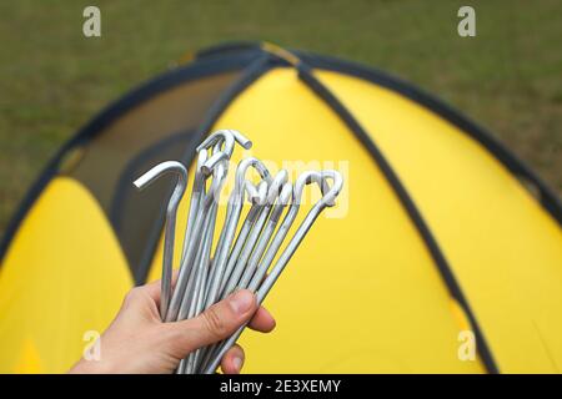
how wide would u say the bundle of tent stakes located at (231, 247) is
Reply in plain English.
roughly 0.123 meters

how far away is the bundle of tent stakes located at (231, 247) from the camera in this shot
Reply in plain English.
Looks like 0.890 meters.

